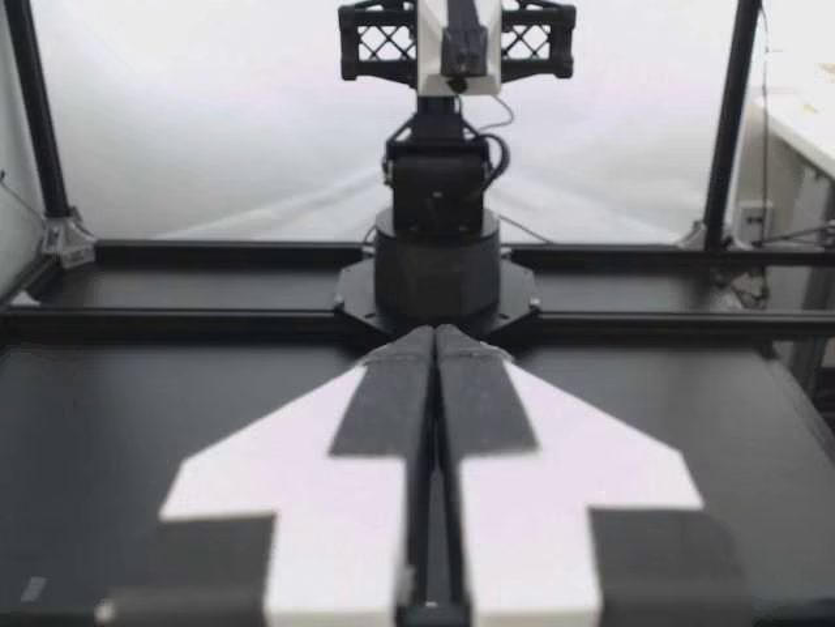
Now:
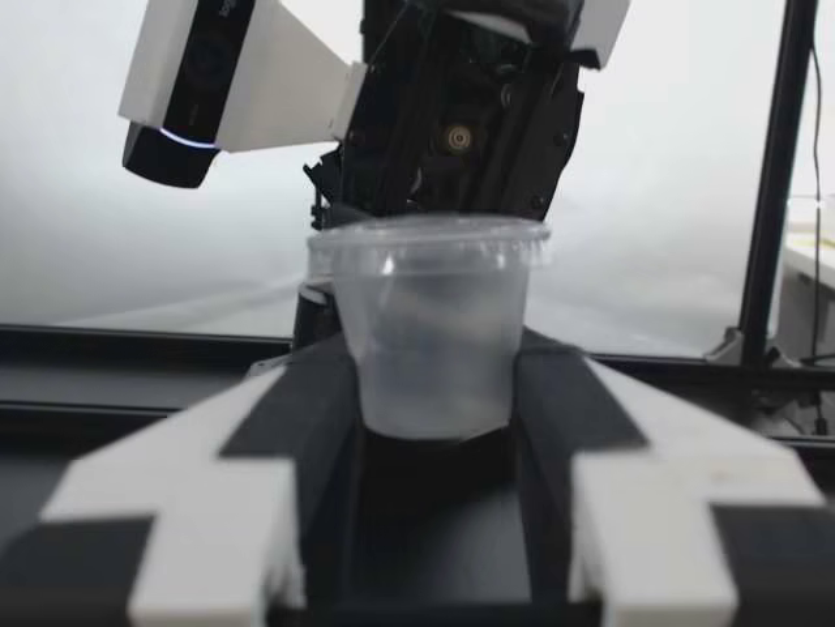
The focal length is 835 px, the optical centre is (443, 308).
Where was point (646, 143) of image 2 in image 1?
[634, 70]
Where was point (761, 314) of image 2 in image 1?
[719, 209]
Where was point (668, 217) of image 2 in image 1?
[651, 129]
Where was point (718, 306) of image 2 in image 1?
[688, 201]
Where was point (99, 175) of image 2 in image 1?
[196, 111]
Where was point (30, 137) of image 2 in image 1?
[139, 84]
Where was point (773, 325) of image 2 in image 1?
[729, 218]
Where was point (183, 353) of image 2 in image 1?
[282, 257]
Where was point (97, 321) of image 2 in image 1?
[202, 226]
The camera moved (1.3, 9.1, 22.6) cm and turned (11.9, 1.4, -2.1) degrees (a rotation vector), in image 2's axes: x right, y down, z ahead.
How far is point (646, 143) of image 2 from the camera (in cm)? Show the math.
In image 1: (634, 70)
Lens distortion: small
Corrected for the turn = (634, 70) rotated by (-11.9, -1.4, 2.1) degrees = (611, 257)
Disparity in y = 257 − 143 = 114 px
Pixels from centre = 257 − 308 = -51 px
Depth = (focal length × move down − pixels from centre × move ahead) ÷ disparity = (835 × 9.1 − (-51) × 22.6) ÷ 114 = (7598.5 − (-1152.6)) ÷ 114 = 8751.1 ÷ 114 = 76.8 cm
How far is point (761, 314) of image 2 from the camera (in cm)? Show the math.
In image 1: (719, 209)
Lens distortion: small
Corrected for the turn = (719, 209) rotated by (-11.9, -1.4, 2.1) degrees = (696, 393)
Disparity in y = 393 − 314 = 79 px
Pixels from centre = 393 − 308 = 85 px
Depth = (focal length × move down − pixels from centre × move ahead) ÷ disparity = (835 × 9.1 − 85 × 22.6) ÷ 79 = (7598.5 − 1921) ÷ 79 = 5677.5 ÷ 79 = 71.9 cm
